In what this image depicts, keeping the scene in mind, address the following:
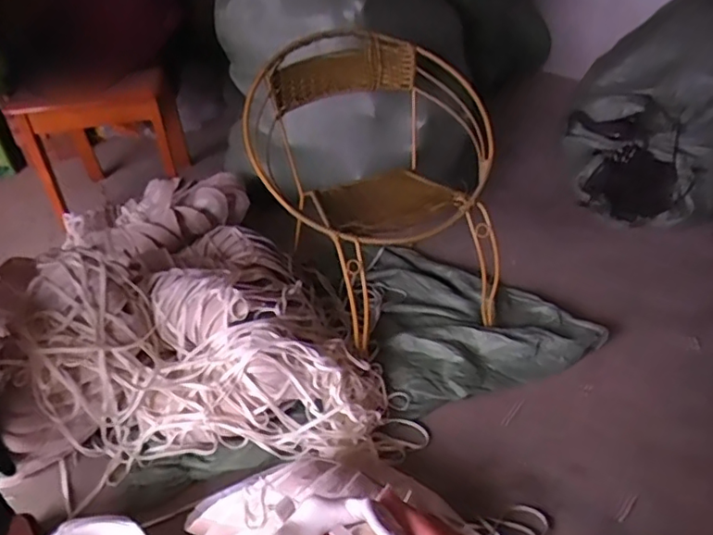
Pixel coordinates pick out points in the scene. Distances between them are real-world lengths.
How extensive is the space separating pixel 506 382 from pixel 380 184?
1.899 feet

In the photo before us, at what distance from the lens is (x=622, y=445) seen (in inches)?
44.76

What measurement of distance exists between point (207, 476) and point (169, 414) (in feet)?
0.467

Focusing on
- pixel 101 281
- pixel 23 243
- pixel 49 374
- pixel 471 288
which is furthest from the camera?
pixel 23 243

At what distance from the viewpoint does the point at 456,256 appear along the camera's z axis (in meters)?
1.722

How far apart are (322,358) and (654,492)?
2.193ft

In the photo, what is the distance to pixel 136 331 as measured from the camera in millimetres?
1129

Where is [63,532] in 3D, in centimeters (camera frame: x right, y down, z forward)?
(-47.0, 42.6, 93.9)

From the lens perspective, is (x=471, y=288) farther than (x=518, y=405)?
Yes

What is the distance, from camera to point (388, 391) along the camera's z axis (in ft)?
4.280

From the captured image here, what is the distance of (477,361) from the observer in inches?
53.25

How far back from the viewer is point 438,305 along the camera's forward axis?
1.556 meters

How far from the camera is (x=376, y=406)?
4.146ft

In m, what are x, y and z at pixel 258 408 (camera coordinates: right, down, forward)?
(-0.193, 0.279, 1.154)

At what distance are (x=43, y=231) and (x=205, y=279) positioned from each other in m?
1.036

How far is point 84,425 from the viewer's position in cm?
112.7

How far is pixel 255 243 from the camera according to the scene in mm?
1547

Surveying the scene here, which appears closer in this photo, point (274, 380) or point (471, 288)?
point (274, 380)

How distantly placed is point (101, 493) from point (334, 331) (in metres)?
0.612

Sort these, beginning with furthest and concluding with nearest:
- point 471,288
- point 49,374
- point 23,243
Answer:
1. point 23,243
2. point 471,288
3. point 49,374

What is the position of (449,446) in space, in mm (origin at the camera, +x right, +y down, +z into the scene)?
(184, 354, 1156)

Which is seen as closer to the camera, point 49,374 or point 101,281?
point 49,374

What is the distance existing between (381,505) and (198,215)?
1.269 meters
